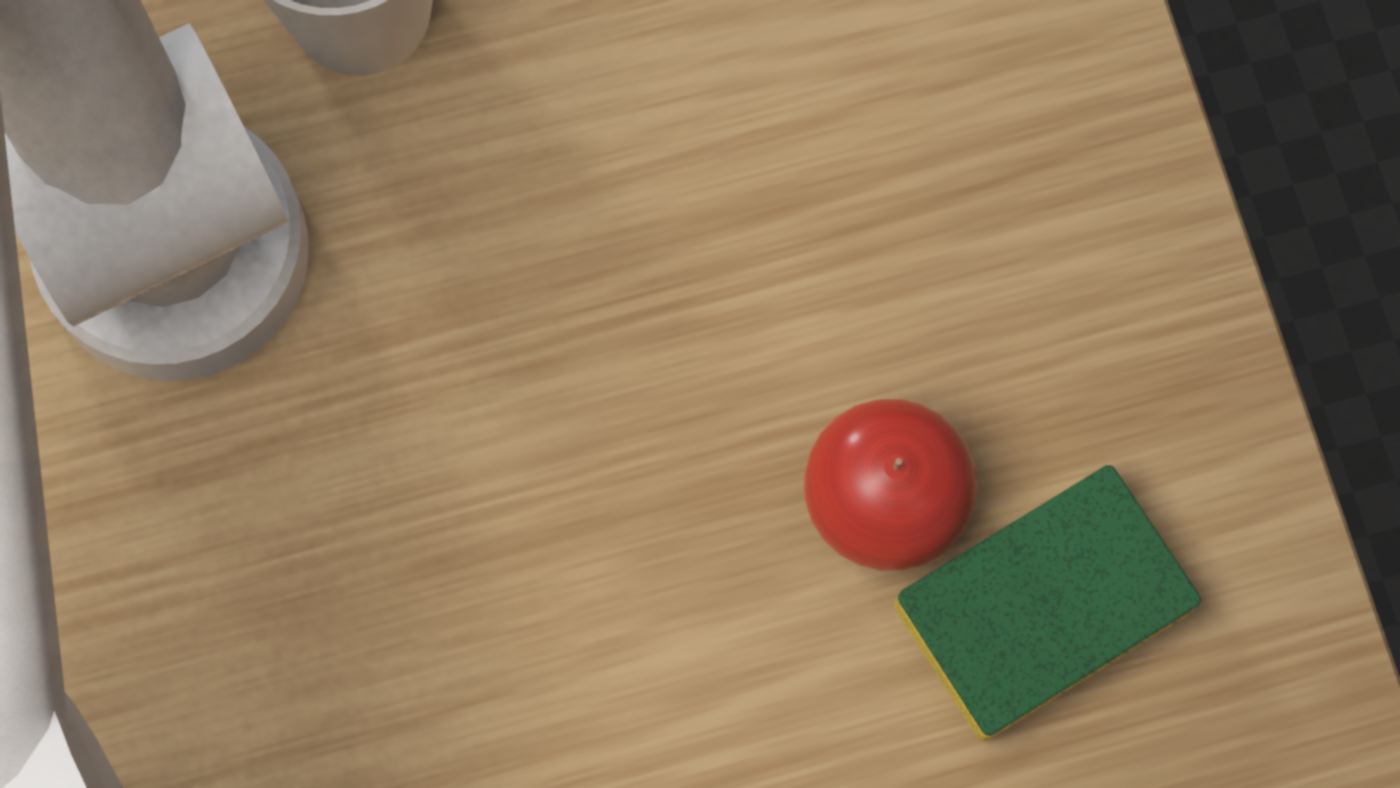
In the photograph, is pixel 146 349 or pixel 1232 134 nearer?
pixel 146 349

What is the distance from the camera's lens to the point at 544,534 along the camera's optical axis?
113.8 cm

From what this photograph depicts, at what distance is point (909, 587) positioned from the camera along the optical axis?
1110 mm

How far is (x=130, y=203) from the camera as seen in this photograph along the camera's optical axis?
102.4cm

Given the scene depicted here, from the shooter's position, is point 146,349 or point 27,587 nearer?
point 27,587

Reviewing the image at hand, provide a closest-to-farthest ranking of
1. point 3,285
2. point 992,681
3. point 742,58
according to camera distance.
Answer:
point 3,285
point 992,681
point 742,58

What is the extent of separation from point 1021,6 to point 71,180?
0.427 metres

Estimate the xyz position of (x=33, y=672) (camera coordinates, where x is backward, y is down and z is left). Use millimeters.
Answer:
(-870, 88, 211)

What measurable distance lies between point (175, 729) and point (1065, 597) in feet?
1.198

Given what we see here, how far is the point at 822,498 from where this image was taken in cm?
109.3

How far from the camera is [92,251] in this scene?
1.028m

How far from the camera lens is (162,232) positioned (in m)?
1.034

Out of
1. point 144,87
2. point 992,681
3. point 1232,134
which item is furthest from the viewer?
point 1232,134

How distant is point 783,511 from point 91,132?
331mm

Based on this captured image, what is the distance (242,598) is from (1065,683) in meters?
0.338

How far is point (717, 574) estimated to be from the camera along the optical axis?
1.135 m

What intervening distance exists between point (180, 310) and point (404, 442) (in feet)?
0.351

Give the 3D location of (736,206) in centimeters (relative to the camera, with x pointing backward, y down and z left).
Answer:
(-117.4, -8.0, -1.6)

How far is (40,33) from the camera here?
0.932 metres

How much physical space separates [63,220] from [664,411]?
0.878ft

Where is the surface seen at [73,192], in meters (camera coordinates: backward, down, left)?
(-1.016, -0.075, 0.232)

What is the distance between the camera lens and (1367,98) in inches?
79.69

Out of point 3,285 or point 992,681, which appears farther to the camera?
point 992,681
